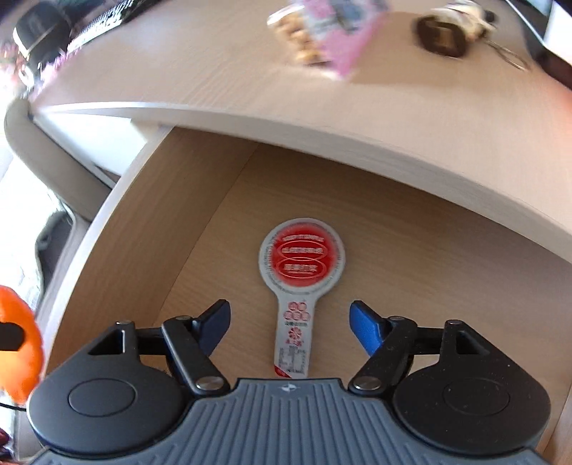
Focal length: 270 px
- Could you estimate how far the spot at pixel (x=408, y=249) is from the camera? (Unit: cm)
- 22.9cm.
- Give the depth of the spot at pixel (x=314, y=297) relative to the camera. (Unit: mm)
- 219mm.
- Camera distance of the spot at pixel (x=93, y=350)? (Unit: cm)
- 6.1cm.
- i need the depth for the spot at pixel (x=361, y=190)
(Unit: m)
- 0.262m.
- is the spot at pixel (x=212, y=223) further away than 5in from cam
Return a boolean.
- True
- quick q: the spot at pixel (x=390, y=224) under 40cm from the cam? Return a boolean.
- True
